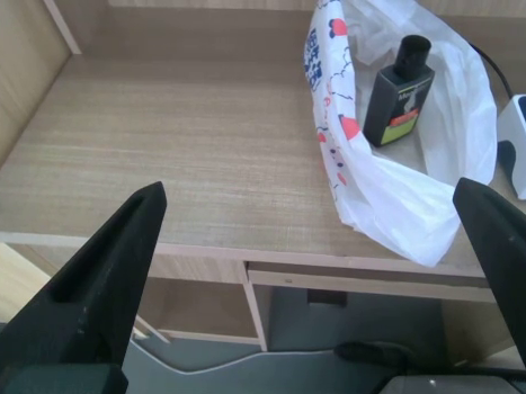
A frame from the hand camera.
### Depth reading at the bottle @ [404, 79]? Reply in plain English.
Around 366 millimeters.

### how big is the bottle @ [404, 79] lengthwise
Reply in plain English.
I'd put the bottle @ [404, 79] at 123 millimeters.

